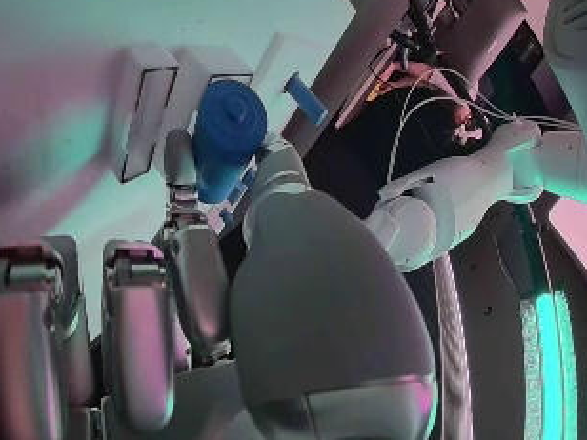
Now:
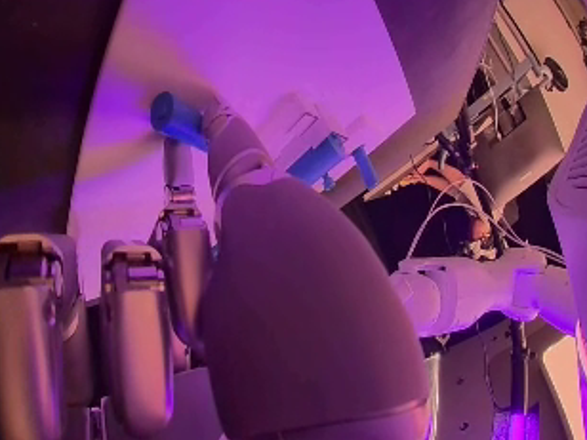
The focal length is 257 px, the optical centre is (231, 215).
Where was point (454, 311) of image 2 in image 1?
[453, 224]
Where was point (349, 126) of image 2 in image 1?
[263, 59]
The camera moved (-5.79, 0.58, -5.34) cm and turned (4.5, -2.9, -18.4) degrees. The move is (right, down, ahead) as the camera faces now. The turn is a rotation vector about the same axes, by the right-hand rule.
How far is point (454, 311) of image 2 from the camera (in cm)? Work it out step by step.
Match in image 1: (453, 224)
Lens distortion: too large to triangulate
Depth ≈ 31.6 cm
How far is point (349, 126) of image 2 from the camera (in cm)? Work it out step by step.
Match in image 1: (263, 59)
Lens distortion: too large to triangulate
Depth ≈ 22.8 cm
